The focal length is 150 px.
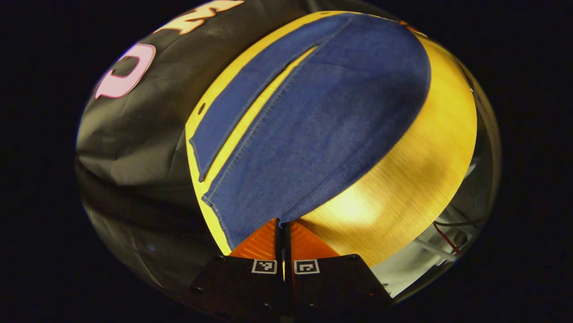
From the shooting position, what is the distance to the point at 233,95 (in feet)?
1.059

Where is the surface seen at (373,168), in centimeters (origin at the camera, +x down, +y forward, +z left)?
(0.5, 12.1, -8.4)

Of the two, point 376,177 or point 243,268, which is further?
point 376,177

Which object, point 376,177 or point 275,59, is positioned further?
point 275,59

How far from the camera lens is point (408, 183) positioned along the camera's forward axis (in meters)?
0.097

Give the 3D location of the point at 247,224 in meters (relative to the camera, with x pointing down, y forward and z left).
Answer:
(0.100, 0.187, 0.056)

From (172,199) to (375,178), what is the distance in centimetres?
70.8

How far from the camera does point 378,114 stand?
0.121 metres

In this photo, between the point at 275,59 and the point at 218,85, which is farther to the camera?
the point at 218,85

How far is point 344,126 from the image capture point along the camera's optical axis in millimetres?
143

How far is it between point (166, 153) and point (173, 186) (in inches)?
8.61

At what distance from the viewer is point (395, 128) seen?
0.111 meters

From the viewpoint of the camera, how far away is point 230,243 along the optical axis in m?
0.198

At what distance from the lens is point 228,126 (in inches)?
11.35

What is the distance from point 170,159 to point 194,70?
21.90 inches

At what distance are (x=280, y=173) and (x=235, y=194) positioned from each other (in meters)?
0.094

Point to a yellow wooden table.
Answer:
(416, 175)

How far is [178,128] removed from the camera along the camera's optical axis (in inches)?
23.44
